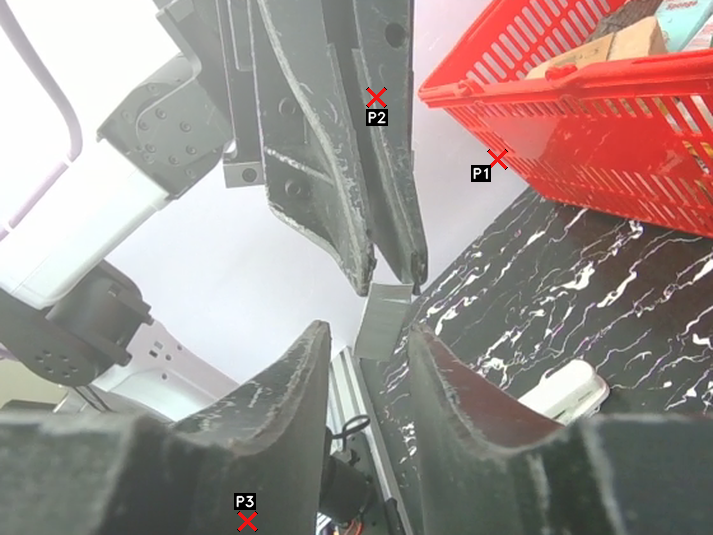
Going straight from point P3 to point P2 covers 12.6 cm.
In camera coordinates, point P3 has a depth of 5.8 cm.
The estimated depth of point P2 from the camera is 15.2 cm.
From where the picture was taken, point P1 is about 77.1 cm away.
